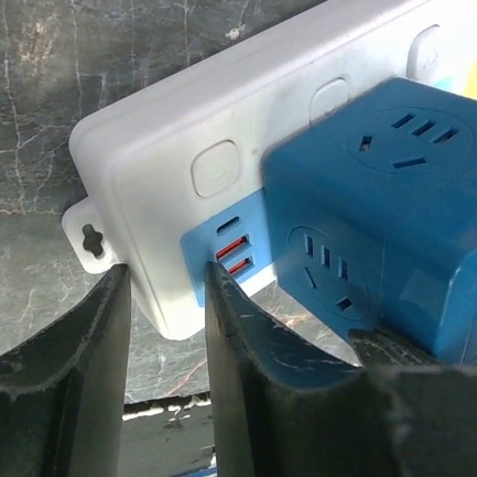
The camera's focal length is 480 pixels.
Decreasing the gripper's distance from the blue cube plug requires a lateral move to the right.
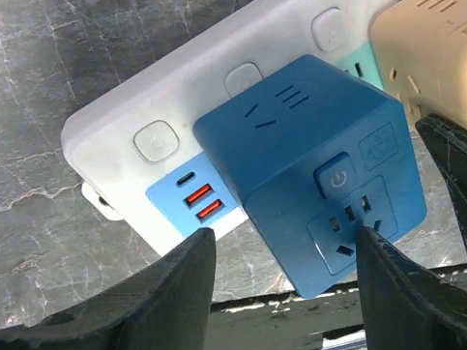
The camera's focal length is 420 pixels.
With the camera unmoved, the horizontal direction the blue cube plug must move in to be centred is left.
